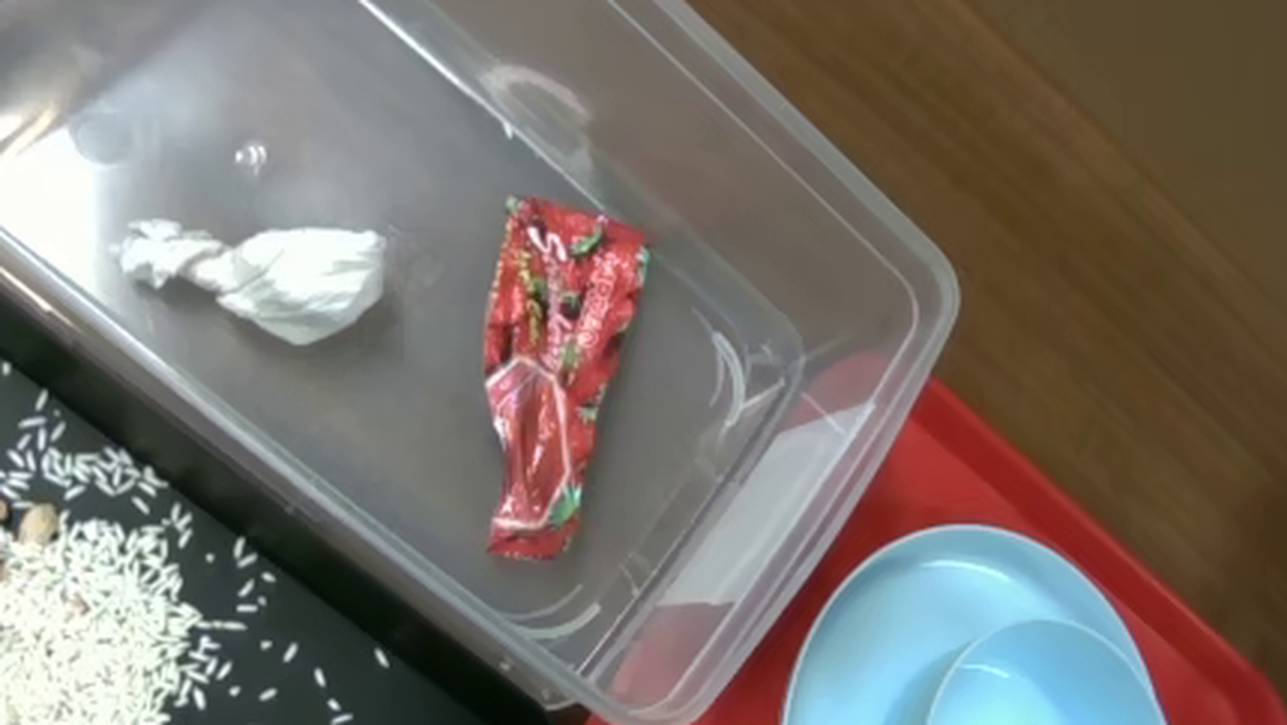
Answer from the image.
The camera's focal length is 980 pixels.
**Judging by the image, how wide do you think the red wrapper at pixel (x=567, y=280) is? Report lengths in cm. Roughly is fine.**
4 centimetres

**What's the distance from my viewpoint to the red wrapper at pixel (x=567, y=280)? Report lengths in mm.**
361 millimetres

